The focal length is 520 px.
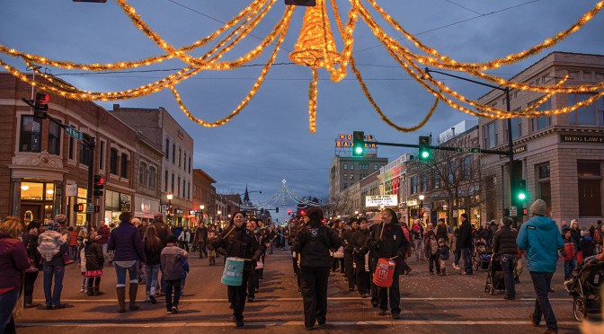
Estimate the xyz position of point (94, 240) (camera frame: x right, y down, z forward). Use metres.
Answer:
(-5.13, 1.81, 12.88)

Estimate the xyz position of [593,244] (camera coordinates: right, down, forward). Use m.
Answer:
(11.09, 2.96, 19.77)

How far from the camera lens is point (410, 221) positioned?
6362 cm

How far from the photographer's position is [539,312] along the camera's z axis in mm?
8227

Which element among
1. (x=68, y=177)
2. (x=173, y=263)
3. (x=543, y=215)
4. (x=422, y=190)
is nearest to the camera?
(x=543, y=215)

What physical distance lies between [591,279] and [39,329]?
9191mm

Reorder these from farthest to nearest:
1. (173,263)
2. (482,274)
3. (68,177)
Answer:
(68,177) → (482,274) → (173,263)

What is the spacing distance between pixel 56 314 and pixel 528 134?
3472cm

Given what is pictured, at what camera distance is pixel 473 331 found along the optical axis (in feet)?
26.2

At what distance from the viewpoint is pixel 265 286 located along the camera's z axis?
47.1 feet

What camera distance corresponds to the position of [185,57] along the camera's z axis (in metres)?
10.2

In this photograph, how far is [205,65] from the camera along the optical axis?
10578 millimetres

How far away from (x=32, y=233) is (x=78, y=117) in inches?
796

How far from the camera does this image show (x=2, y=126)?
27156 mm

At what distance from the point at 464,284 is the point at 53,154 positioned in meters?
22.9

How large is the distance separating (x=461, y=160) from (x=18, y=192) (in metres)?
30.2

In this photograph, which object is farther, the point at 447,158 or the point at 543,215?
the point at 447,158

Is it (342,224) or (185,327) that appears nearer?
(185,327)

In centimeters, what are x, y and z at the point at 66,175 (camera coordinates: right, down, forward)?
(-1315, 48, 2897)

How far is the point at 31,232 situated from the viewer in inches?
476

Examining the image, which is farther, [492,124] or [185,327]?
[492,124]

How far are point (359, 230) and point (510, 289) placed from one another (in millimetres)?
3676

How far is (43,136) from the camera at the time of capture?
2748cm
